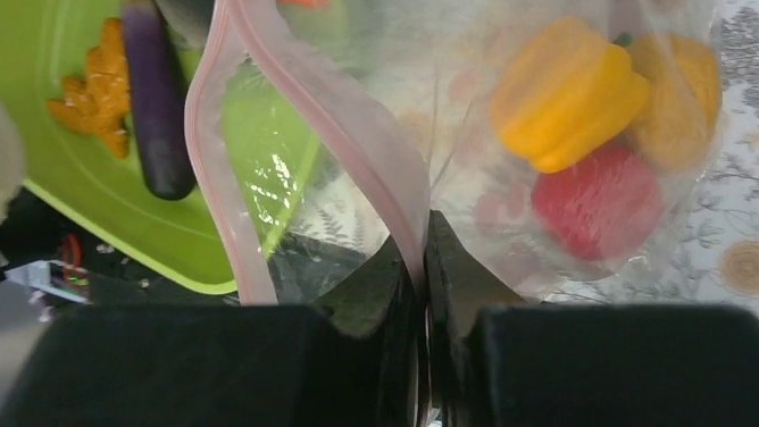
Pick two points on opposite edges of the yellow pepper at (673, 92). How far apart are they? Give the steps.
True size: about 9.2 cm
Edges: (673, 170), (674, 35)
Apparent size = sqrt((674 - 673)^2 + (170 - 35)^2) = 135 px
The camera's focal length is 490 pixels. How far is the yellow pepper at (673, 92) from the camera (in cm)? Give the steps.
Distance = focal length * true size / apparent size = 490 * 9.2 / 135 = 33.4 cm
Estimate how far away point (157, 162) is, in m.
0.423
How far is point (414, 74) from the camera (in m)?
0.380
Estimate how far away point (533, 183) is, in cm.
34.2
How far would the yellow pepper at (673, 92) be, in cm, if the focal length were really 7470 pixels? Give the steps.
Distance = focal length * true size / apparent size = 7470 * 9.2 / 135 = 509.1 cm
